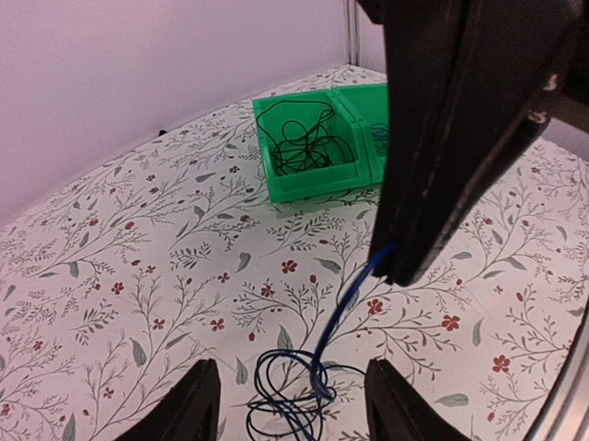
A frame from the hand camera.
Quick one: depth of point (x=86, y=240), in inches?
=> I'd estimate 14.9 inches.
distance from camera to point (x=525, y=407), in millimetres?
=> Around 177 millimetres.
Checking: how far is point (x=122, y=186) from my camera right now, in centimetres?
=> It's roughly 46.5 centimetres from the lens.
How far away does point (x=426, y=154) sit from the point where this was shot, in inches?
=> Close to 2.5 inches.
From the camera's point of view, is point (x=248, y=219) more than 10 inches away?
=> Yes
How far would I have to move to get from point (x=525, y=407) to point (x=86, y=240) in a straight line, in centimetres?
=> Best guess: 53.8 centimetres.
